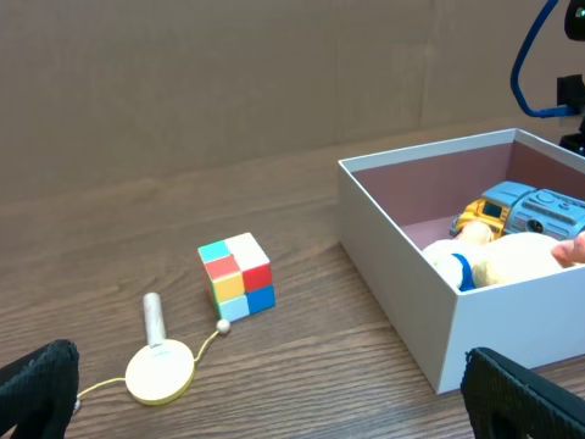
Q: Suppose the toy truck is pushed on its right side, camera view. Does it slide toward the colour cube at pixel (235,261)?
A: yes
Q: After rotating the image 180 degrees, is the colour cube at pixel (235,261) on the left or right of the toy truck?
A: right
